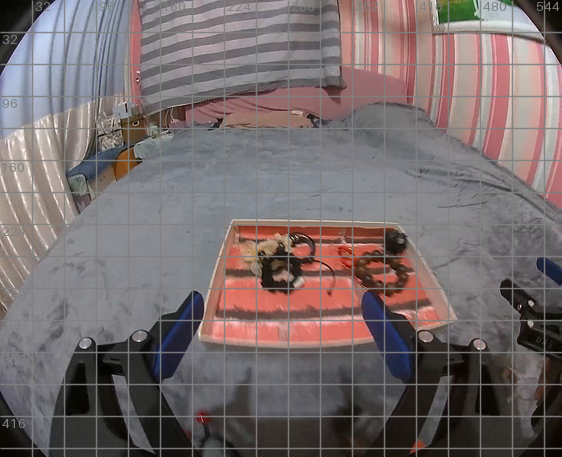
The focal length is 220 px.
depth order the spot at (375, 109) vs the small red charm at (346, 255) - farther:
the spot at (375, 109)
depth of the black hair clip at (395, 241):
34.4 cm
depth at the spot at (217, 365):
20.8 cm
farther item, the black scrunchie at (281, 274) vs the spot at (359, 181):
the spot at (359, 181)
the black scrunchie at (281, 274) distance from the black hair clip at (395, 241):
20.7 cm
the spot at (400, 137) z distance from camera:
91.3 cm
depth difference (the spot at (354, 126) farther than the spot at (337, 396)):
118.8 cm
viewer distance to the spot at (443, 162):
63.5 cm
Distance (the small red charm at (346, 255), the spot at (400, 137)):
90.2 cm
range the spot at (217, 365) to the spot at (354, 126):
158.4 cm
